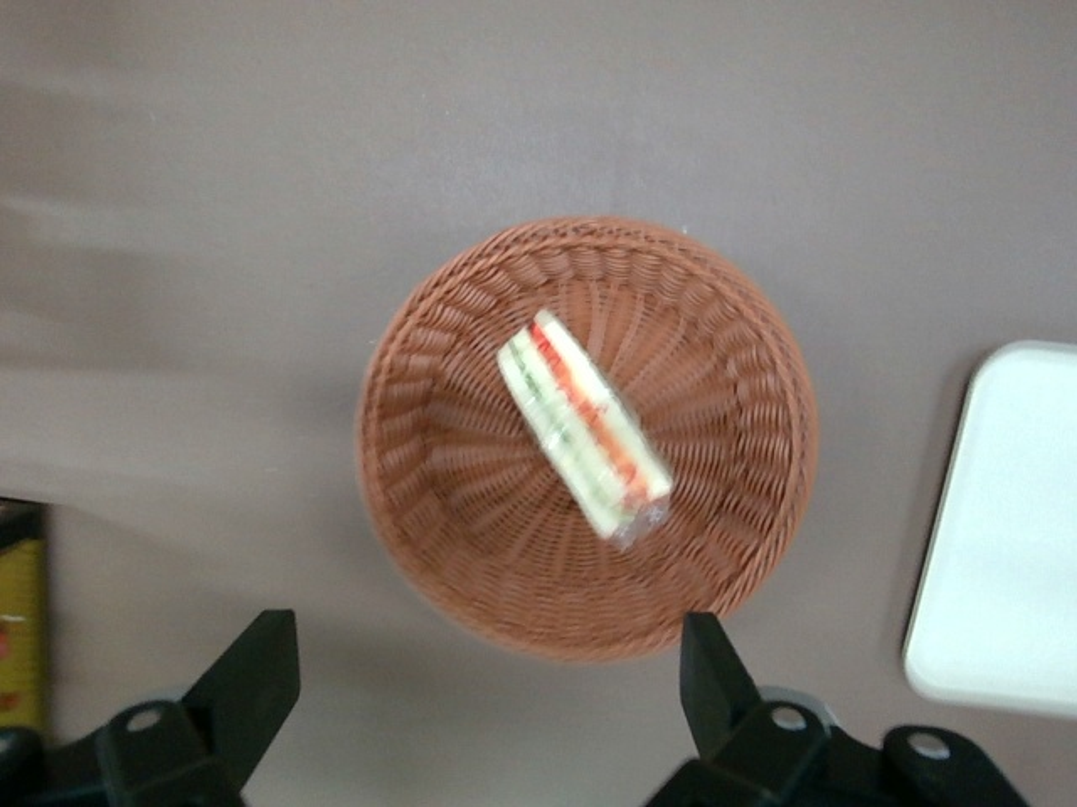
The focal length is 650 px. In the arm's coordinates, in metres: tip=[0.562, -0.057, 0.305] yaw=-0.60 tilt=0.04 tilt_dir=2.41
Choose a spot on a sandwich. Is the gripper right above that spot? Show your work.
Sandwich: at (583, 426)
Going straight down, the gripper lands at: (536, 441)
Offset right in the picture: about 0.026 m
Offset up in the picture: about 0.011 m
Picture right, in the arm's axes = (cos(yaw), sin(yaw)) = (cos(-0.60), sin(-0.60)) = (0.825, -0.565)
Picture up, in the arm's axes = (-sin(yaw), cos(yaw)) = (0.565, 0.825)
Move = offset right * picture right + offset up * picture up = 0.026 * (0.825, -0.565) + 0.011 * (0.565, 0.825) = (0.028, -0.006) m
Target = tip + move = (0.562, -0.057) + (0.028, -0.006) = (0.590, -0.063) m
Distance to move = sqrt(0.028^2 + (-0.006)^2) = 0.029 m
Lined up (within 0.02 m)? 0.029 >= 0.02, so no
